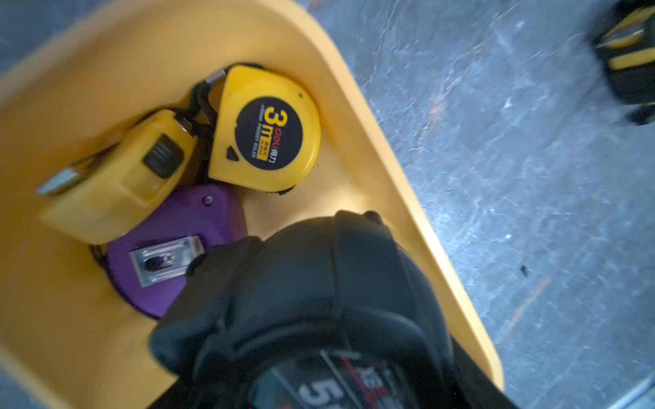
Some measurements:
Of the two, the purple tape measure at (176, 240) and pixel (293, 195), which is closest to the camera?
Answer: The purple tape measure at (176, 240).
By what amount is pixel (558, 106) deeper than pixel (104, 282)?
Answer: 4.8 cm.
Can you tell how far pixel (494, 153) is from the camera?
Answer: 16.9 cm.
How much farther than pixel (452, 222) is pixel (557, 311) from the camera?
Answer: 2.9 cm.
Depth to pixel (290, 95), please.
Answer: 11.8 cm.
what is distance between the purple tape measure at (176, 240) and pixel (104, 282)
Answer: 4.7 cm.
